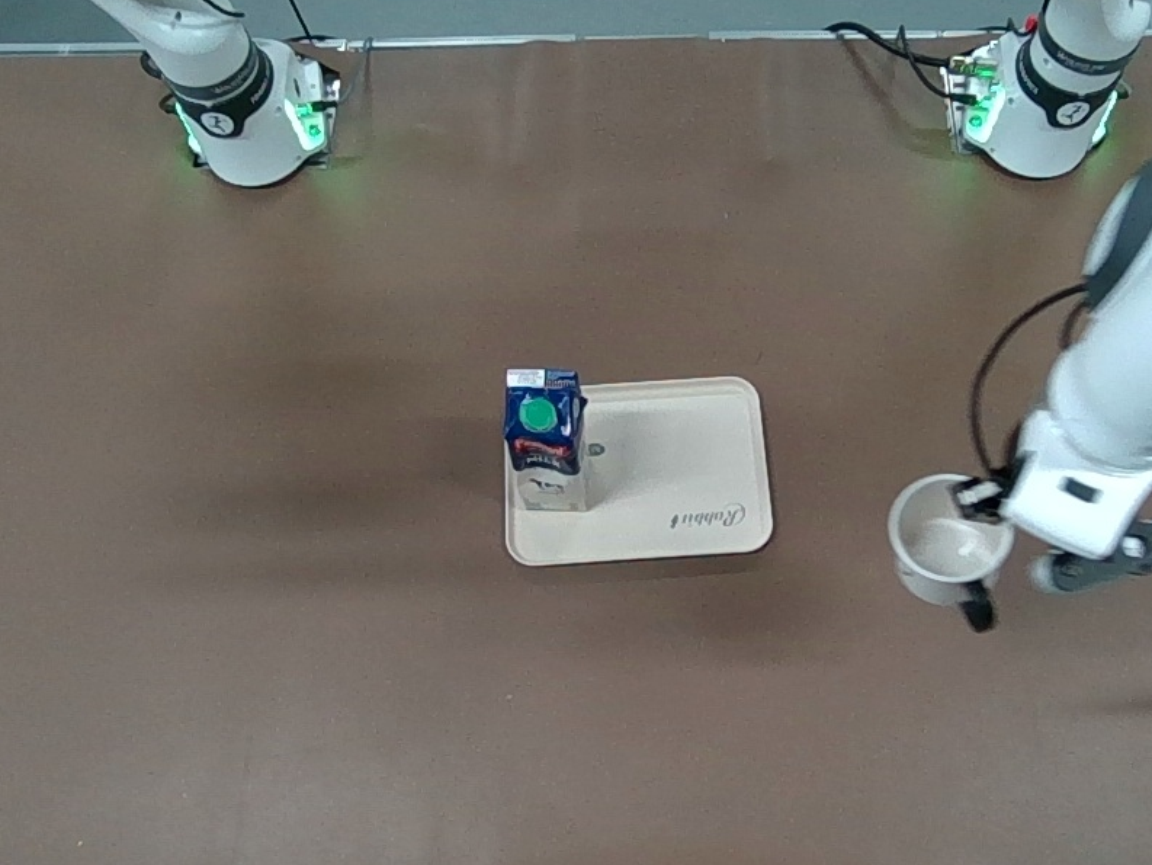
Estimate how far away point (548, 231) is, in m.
1.243
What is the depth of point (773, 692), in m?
1.038
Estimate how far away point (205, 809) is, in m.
1.010
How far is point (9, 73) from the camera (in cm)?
136.3
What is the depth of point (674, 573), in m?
1.090
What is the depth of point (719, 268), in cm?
122.4
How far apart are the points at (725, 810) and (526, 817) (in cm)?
20.8
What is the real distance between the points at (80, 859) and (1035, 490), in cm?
99.9
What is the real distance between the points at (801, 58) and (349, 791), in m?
1.110
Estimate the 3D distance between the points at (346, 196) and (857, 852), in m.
1.021
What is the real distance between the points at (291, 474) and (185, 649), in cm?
22.7
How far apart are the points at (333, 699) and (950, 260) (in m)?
0.916
